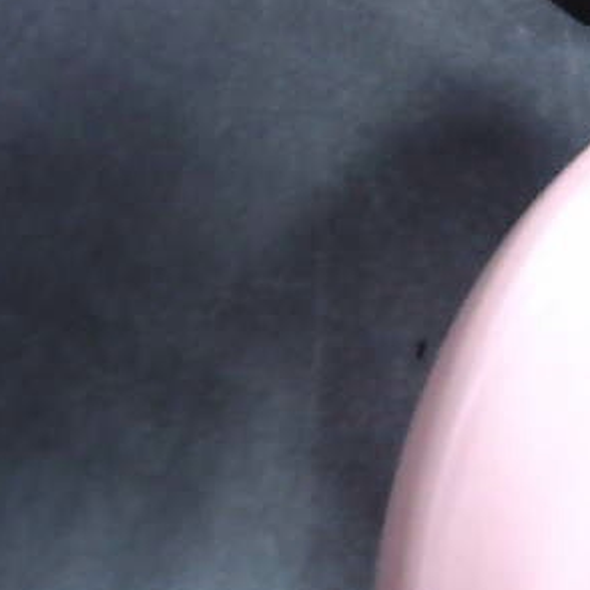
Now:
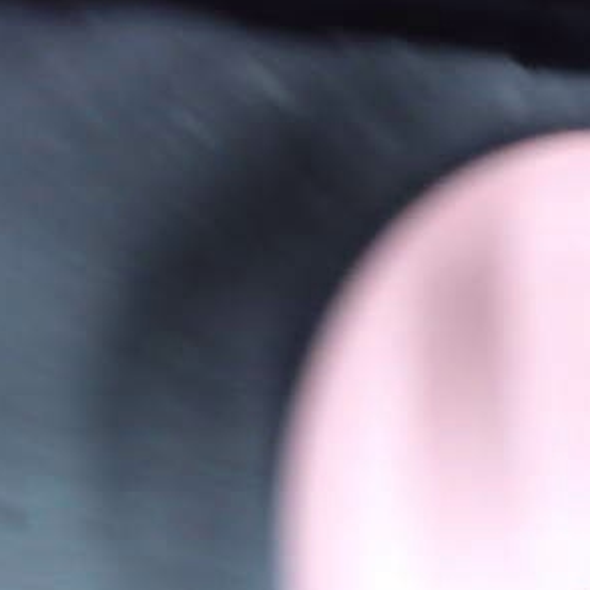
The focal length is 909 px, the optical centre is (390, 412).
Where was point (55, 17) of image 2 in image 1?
[579, 17]
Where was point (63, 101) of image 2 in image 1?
[565, 78]
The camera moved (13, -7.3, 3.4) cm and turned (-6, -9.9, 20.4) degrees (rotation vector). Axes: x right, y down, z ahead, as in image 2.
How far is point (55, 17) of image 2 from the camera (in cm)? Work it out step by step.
Same point in image 1: (579, 17)
Lens distortion: small
With the camera's turn undone = (579, 17) rotated by (6, 9.9, -20.4) degrees = (577, -195)
Shift in x = 577 - 55 = 522 px
Pixels from centre = 577 - 390 = 187 px
Depth = (focal length * move right - pixels from centre * move ahead) / shift = (909 * 13 - 187 * 3.4) / 522 = (11817 - 635.8) / 522 = 11181.2 / 522 = 21.4 cm
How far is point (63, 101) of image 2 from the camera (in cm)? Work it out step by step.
Same point in image 1: (565, 78)
Lens distortion: small
With the camera's turn undone = (565, 78) rotated by (6, 9.9, -20.4) degrees = (585, -122)
Shift in x = 585 - 63 = 522 px
Pixels from centre = 585 - 390 = 195 px
Depth = (focal length * move right - pixels from centre * move ahead) / shift = (909 * 13 - 195 * 3.4) / 522 = (11817 - 663) / 522 = 11154 / 522 = 21.4 cm
